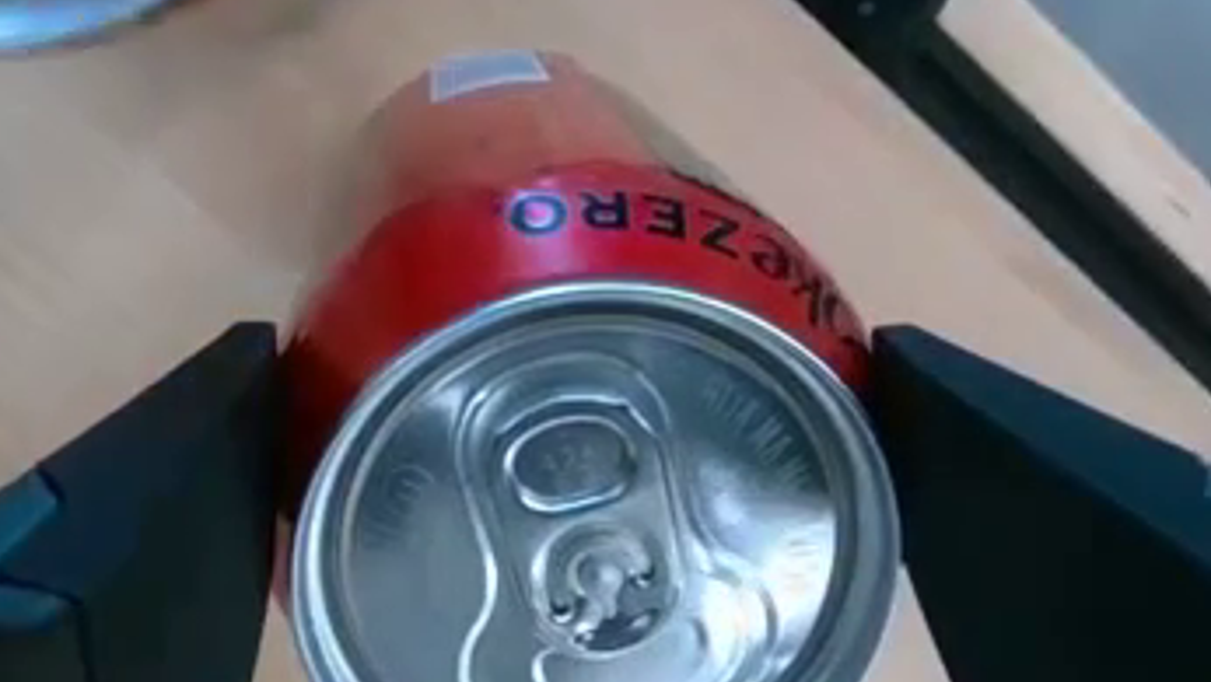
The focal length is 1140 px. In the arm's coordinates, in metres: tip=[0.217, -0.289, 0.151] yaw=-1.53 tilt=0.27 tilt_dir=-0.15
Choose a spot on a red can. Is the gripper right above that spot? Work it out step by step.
Red can: at (526, 187)
Going straight down, the gripper lands at: (607, 371)
Error right in the picture ≈ -0.007 m
Error up in the picture ≈ 0.018 m
Picture right, in the arm's axes = (cos(yaw), sin(yaw)) = (cos(-1.53), sin(-1.53)) = (0.041, -0.999)
Picture up, in the arm's axes = (-sin(yaw), cos(yaw)) = (0.999, 0.041)
Move = error right * picture right + error up * picture up = -0.007 * (0.041, -0.999) + 0.018 * (0.999, 0.041) = (0.018, 0.008) m
Goal = tip + move = (0.217, -0.289) + (0.018, 0.008) = (0.235, -0.281) m
Distance to move = sqrt(0.018^2 + 0.008^2) = 0.01970 m
Lined up (within 0.02 m)? 0.01970 < 0.02, so yes
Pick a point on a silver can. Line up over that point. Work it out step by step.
Silver can: at (596, 561)
Going straight down, the gripper lands at: (607, 371)
Error right in the picture ≈ -0.002 m
Error up in the picture ≈ -0.015 m
Picture right, in the arm's axes = (cos(yaw), sin(yaw)) = (cos(-1.53), sin(-1.53)) = (0.041, -0.999)
Picture up, in the arm's axes = (-sin(yaw), cos(yaw)) = (0.999, 0.041)
Move = error right * picture right + error up * picture up = -0.002 * (0.041, -0.999) + (-0.015) * (0.999, 0.041) = (-0.015, 0.001) m
Goal = tip + move = (0.217, -0.289) + (-0.015, 0.001) = (0.202, -0.288) m
Distance to move = sqrt((-0.015)^2 + 0.001^2) = 0.015 m
Already lined up (within 0.02 m)? 0.015 < 0.02, so yes
